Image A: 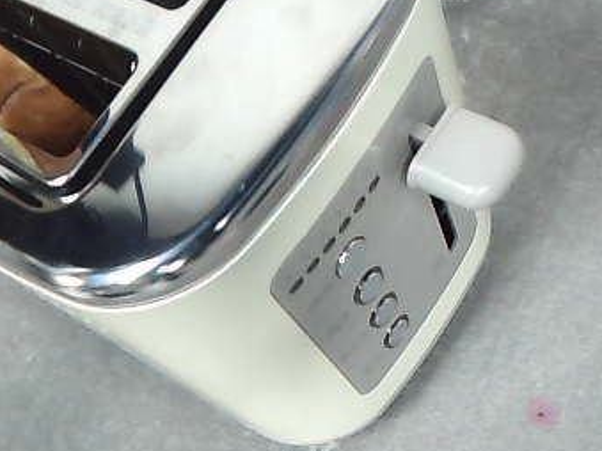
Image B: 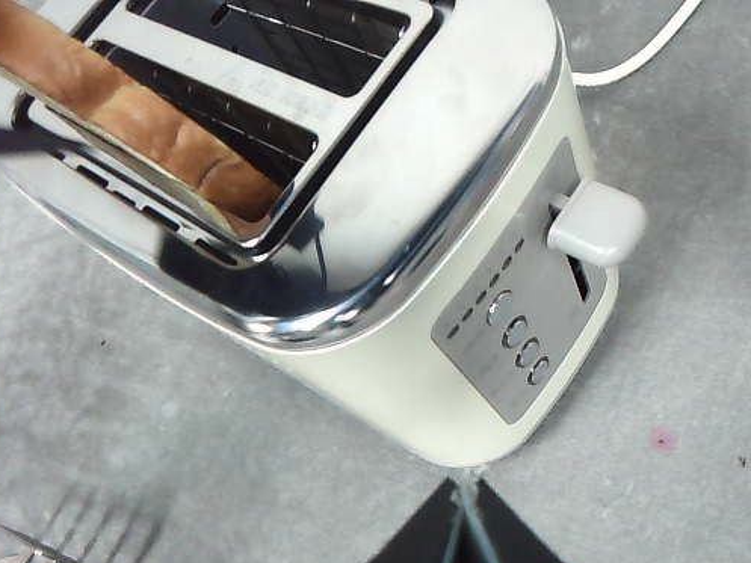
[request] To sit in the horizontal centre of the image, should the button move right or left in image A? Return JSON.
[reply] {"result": "left"}
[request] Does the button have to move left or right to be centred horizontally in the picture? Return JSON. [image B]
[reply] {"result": "left"}
